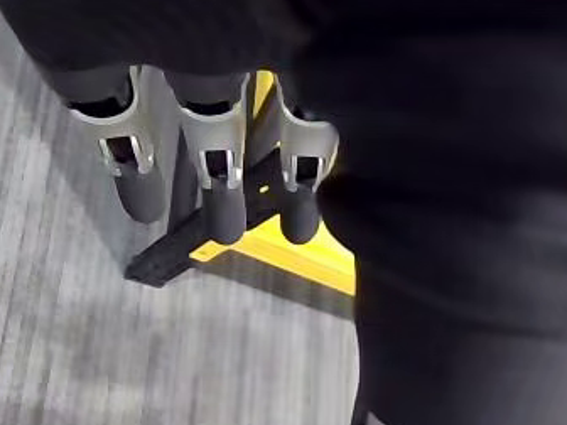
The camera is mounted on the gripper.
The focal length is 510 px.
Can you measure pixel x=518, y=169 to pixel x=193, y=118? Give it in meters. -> Looks like 0.118 m.
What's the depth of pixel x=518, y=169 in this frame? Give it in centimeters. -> The depth is 5.1 cm.
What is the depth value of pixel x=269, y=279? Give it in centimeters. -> It's 76.0 cm away.
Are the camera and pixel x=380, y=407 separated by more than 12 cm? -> Nope
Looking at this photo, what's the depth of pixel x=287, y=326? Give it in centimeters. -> I'd say 74.6 cm.
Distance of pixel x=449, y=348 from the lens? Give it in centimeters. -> I'd estimate 6.1 cm.
